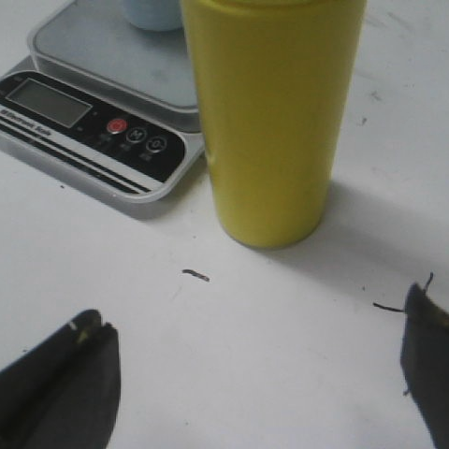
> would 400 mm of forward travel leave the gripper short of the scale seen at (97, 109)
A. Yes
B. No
B
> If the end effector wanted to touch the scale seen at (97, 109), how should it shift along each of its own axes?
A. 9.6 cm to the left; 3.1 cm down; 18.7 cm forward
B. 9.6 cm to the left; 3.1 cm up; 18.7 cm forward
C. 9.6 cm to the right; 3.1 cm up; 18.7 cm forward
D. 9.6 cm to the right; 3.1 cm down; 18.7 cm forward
B
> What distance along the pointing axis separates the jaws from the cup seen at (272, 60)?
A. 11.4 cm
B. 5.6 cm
B
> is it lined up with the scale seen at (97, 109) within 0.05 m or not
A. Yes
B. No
B
